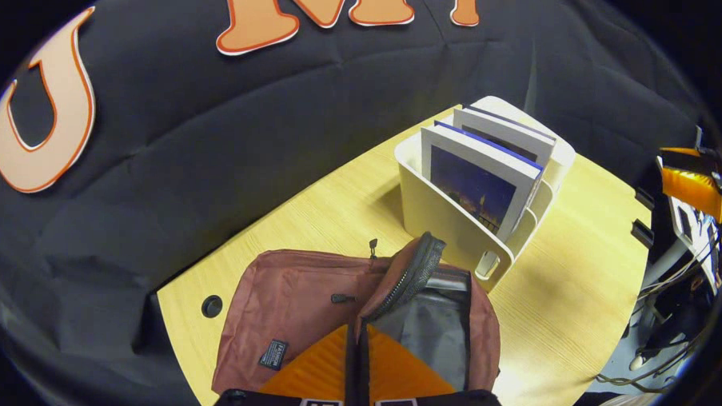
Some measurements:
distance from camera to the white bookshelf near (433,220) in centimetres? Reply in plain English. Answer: 38.6 cm from the camera.
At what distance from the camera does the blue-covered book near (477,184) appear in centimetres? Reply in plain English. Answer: I'd estimate 29.6 cm.
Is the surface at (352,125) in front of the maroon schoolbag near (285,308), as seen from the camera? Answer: Nope.
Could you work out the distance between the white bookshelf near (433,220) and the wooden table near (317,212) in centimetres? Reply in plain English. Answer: Estimated: 26.4 cm.
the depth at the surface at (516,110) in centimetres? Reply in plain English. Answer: Looks like 46.2 cm.
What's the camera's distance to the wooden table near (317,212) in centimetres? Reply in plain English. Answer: 54.9 cm or so.
